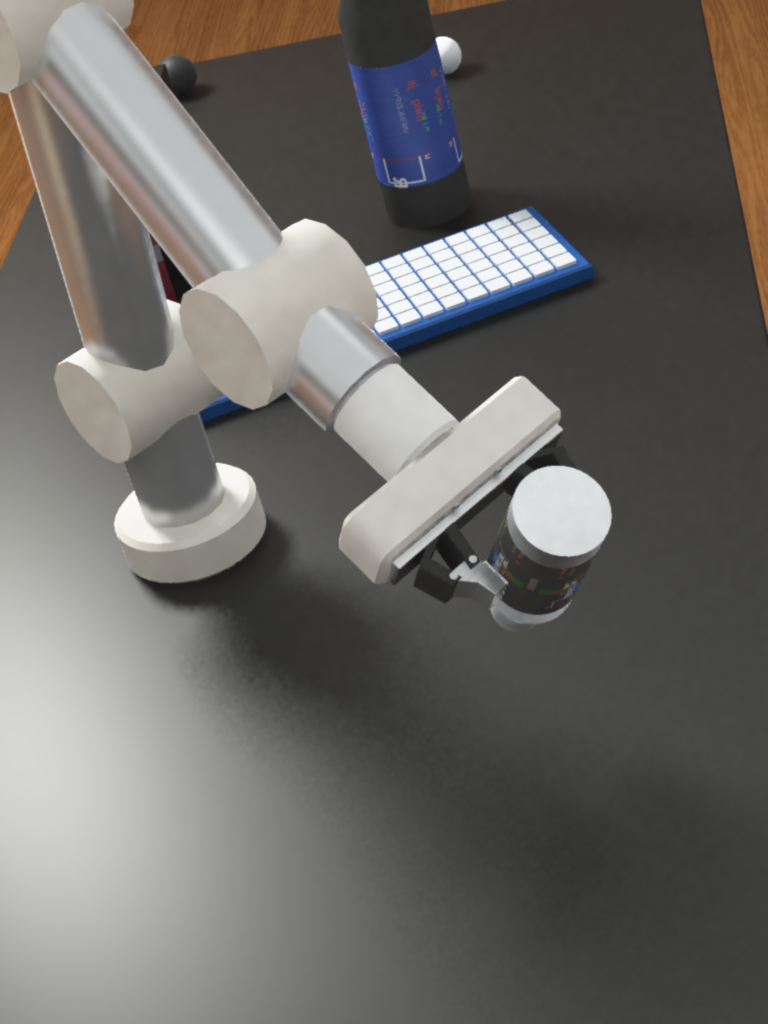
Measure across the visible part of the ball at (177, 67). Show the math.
True span ≈ 4.0 cm
Opposite edges: (171, 55), (190, 90)
Span in pixels = √((190 − 171)² + (90 − 55)²) = 40 px
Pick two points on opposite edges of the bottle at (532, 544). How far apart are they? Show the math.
True span ≈ 5.1 cm
Opposite edges: (500, 528), (586, 572)
Span in pixels = √((586 − 500)² + (572 − 528)²) = 97 px
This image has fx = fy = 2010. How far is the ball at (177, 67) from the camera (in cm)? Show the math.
Depth = focal length × true span / span in pixels = 2010 × 4.0 / 40 = 201.0 cm
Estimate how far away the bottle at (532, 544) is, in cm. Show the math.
Depth = focal length × true span / span in pixels = 2010 × 5.1 / 97 = 105.7 cm
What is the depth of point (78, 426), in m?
1.354
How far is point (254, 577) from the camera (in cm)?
136.9
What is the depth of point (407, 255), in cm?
166.4
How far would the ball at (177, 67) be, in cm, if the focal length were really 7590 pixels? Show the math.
Depth = focal length × true span / span in pixels = 7590 × 4.0 / 40 = 759.0 cm
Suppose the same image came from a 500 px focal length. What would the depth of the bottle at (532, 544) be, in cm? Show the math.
Depth = focal length × true span / span in pixels = 500 × 5.1 / 97 = 26.3 cm
